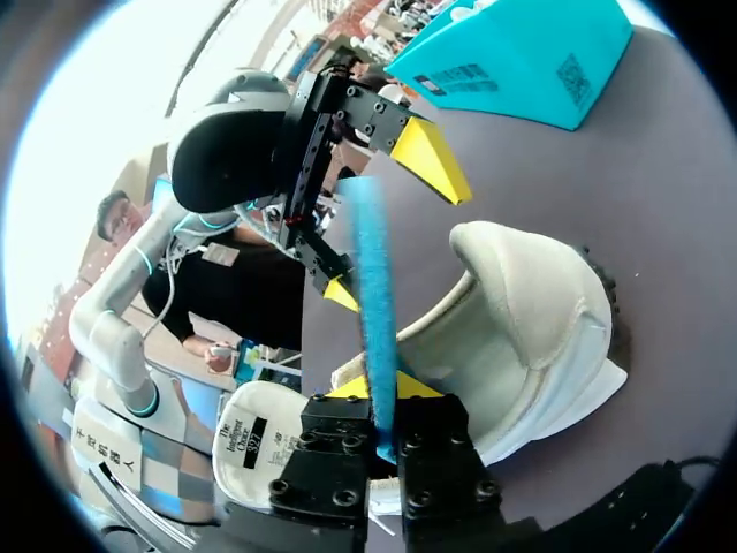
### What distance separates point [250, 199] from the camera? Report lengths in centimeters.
14.2 cm, roughly.

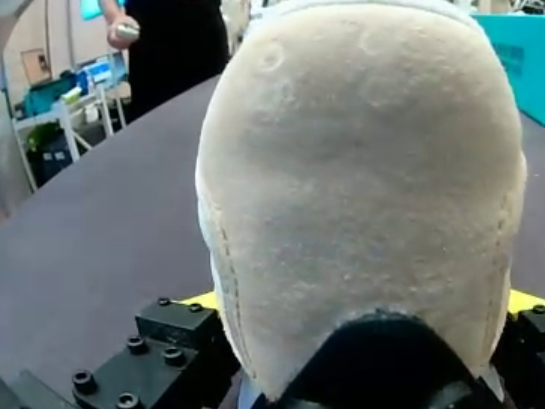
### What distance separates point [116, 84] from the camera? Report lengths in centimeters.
249.8 cm, roughly.

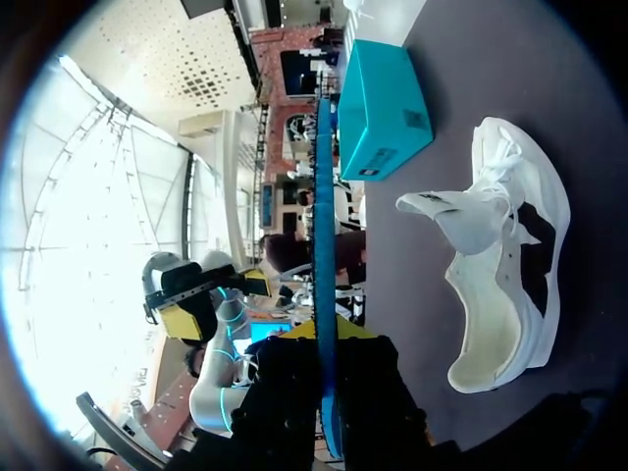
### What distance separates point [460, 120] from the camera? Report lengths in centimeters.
24.6 cm, roughly.

